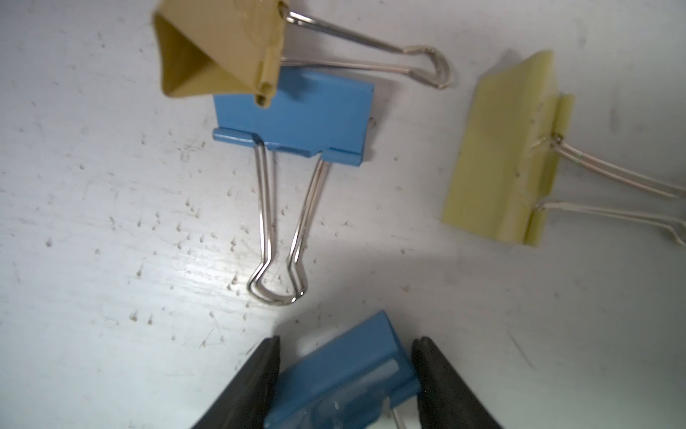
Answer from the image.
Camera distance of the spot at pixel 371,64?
Around 84 millimeters.
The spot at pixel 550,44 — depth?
The camera is 84 millimeters from the spot at pixel 550,44.
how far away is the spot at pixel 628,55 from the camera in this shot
About 85 millimeters from the camera.
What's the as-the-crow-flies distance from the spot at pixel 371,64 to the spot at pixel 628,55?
About 92 millimeters, straight-line.
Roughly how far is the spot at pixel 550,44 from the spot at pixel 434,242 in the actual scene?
76 millimeters
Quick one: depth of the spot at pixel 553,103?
Roughly 76 millimeters from the viewpoint.
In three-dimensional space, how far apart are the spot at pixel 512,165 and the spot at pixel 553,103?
Estimated: 27 millimeters.
